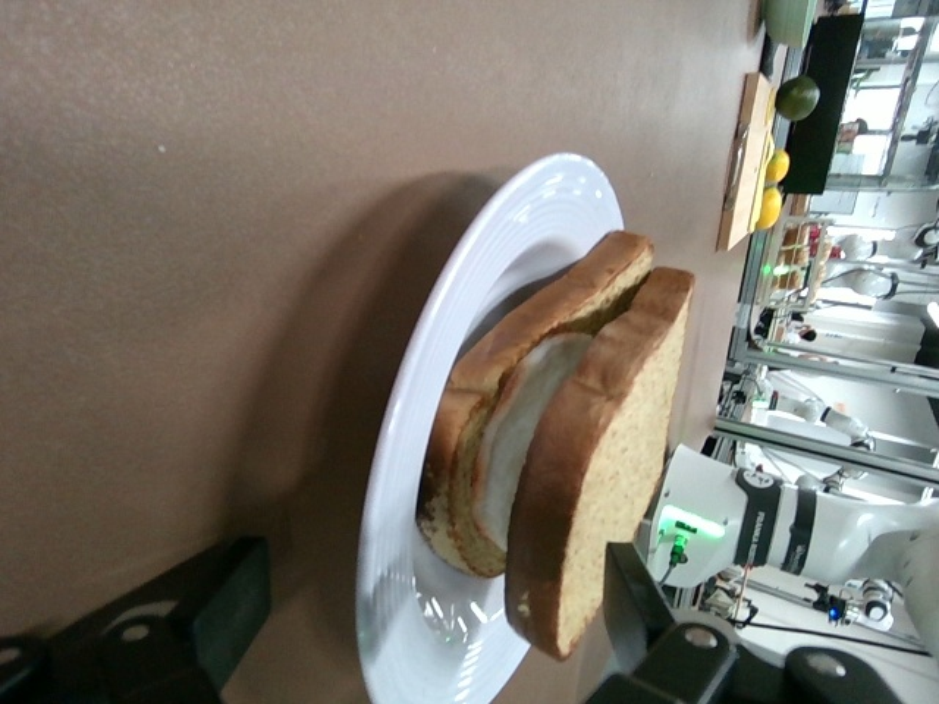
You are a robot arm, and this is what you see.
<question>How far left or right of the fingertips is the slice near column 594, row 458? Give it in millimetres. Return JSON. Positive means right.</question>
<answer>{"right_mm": 44}</answer>
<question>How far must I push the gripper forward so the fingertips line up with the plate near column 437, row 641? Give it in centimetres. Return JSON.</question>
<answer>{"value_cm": 3.1}</answer>
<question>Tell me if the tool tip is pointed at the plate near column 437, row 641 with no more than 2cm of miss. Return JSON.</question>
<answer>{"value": false}</answer>
